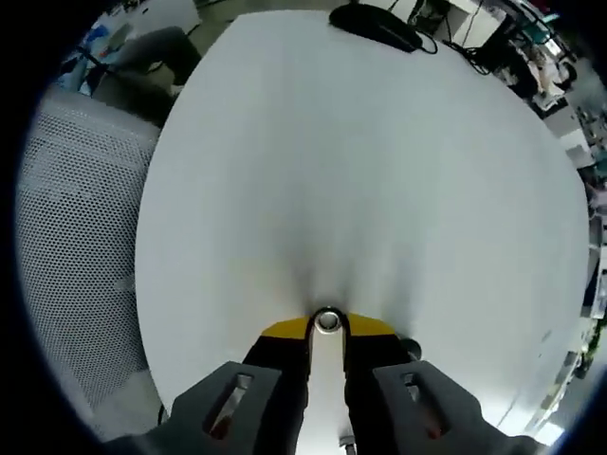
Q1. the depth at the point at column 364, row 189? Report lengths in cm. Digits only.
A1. 12.8

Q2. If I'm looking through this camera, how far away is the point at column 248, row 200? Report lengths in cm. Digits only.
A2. 12.3

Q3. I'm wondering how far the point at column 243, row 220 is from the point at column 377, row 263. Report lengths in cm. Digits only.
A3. 9.1

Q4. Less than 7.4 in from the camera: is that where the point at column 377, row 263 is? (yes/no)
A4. yes

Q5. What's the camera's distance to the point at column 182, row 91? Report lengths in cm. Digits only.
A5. 12.8

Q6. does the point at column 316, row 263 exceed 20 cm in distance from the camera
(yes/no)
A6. no

